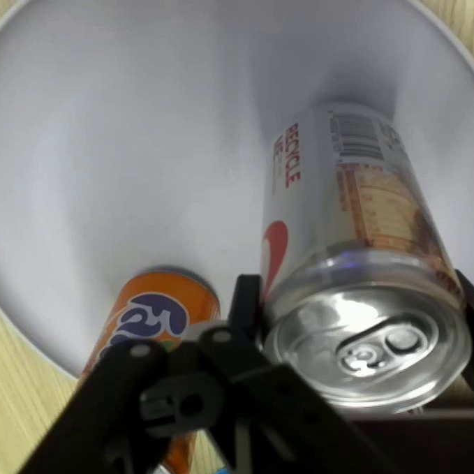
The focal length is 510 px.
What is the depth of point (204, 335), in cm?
12.1
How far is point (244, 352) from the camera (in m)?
0.112
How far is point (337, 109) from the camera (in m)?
0.193
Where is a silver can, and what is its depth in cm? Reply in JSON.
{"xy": [339, 224], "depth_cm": 14.1}
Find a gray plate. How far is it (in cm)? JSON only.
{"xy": [117, 161], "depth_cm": 23.8}
